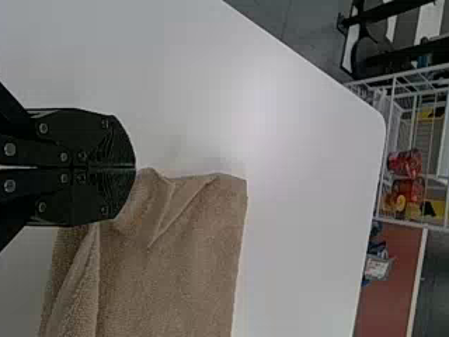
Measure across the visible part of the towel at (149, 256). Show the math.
Actual size ≈ 18.2 cm
Endpoints: (54, 249), (237, 263)
Size in the image = √((237 − 54)² + (263 − 249)²) = 184 px
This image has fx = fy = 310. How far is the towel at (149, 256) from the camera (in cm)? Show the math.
Distance from the camera = focal length × actual size ÷ size in the image = 310 × 18.2 ÷ 184 = 30.7 cm
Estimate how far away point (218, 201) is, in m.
0.323
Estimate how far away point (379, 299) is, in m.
2.212
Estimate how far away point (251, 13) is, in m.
1.437
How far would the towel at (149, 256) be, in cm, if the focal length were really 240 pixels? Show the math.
Distance from the camera = focal length × actual size ÷ size in the image = 240 × 18.2 ÷ 184 = 23.7 cm
